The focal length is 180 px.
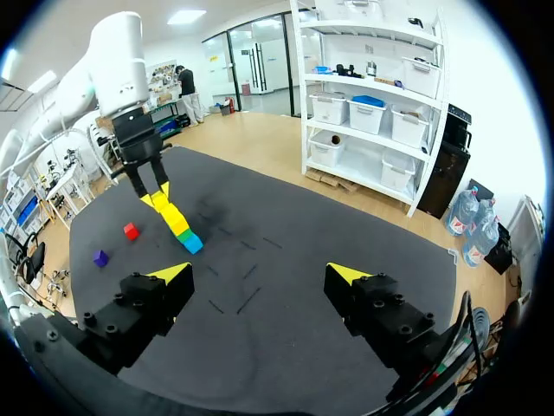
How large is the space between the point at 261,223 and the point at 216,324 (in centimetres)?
22.8

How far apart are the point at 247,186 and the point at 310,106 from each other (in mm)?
3218

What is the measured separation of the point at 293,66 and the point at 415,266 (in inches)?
135.90

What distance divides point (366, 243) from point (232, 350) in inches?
12.23

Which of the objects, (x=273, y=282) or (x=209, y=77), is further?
(x=209, y=77)

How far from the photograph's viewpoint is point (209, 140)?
9.391ft

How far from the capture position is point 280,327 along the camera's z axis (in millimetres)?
228

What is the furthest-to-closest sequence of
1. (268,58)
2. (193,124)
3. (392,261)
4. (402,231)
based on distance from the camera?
(193,124) > (268,58) > (402,231) > (392,261)

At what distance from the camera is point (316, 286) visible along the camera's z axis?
27.4cm

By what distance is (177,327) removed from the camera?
227 mm

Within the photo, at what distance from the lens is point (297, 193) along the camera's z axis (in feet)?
1.499

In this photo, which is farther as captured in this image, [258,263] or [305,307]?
[258,263]

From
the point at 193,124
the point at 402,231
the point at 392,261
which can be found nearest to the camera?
the point at 392,261

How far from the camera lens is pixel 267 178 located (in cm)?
52.1

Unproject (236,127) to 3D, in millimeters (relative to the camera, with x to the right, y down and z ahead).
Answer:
(-529, -1372, 3169)

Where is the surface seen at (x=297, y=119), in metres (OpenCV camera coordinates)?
(0.616, -1.597, 3.243)

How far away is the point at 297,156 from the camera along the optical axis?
210.4cm

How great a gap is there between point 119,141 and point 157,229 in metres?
0.258

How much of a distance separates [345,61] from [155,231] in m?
1.904

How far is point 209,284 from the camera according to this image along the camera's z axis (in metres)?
0.292

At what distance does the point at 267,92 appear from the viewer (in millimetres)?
3404

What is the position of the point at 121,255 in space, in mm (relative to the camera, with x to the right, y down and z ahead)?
(-365, 135, 344)

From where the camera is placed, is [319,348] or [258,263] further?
[258,263]
